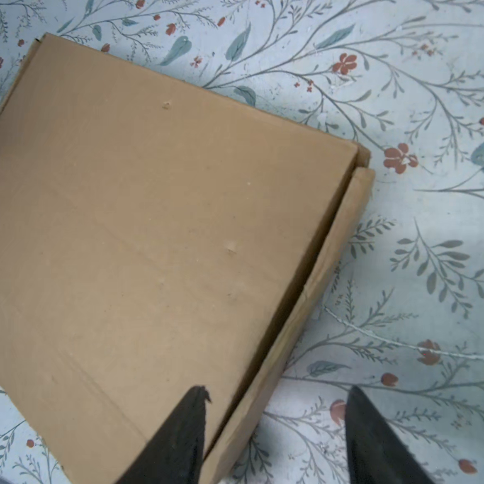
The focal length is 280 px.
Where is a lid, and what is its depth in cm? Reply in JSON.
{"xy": [128, 216], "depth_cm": 15.8}
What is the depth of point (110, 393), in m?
0.141
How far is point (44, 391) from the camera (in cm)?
15.7
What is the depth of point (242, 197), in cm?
13.8
